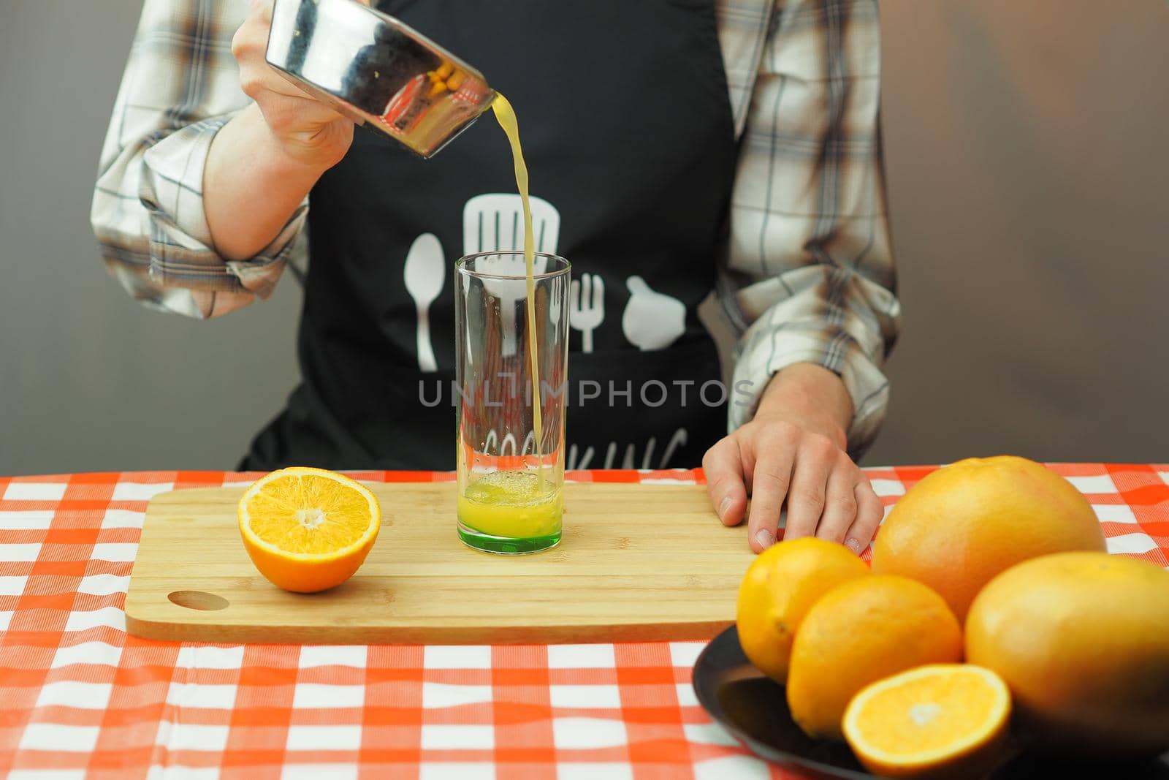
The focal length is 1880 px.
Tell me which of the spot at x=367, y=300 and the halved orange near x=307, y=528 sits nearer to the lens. The halved orange near x=307, y=528 is in front.
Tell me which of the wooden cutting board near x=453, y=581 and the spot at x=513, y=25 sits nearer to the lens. The wooden cutting board near x=453, y=581 is in front.
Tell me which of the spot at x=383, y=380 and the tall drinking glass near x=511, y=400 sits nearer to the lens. The tall drinking glass near x=511, y=400 is in front.
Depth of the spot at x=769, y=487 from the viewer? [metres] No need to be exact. 1.09 m, roughly.
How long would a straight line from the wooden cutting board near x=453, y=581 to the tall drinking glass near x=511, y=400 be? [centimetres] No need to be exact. Just about 10 cm.
